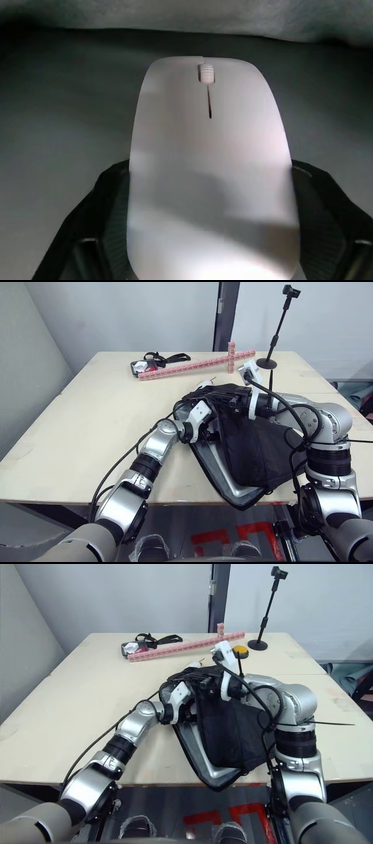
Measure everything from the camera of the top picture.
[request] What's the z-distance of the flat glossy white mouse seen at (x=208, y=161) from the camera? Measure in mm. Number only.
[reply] 85
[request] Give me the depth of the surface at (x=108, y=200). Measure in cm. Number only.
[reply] 7
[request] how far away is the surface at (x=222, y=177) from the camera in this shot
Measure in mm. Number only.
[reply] 82
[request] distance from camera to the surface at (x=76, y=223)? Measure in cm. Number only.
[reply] 6
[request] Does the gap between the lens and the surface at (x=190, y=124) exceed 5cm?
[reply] Yes
